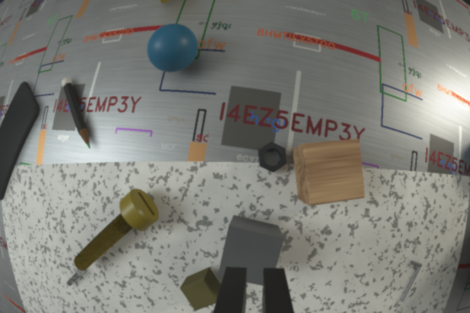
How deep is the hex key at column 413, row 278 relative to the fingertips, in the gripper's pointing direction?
Approx. 2.6 inches.

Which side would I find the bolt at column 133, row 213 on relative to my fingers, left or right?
Left.

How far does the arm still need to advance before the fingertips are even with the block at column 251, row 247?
Approx. 1.3 inches.

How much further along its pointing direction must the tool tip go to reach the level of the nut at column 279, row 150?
Approx. 2.4 inches.

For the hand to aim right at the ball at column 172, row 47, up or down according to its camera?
Up.

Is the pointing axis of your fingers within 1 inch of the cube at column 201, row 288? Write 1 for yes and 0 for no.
0

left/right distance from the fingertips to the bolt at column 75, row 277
7.2 inches to the left.

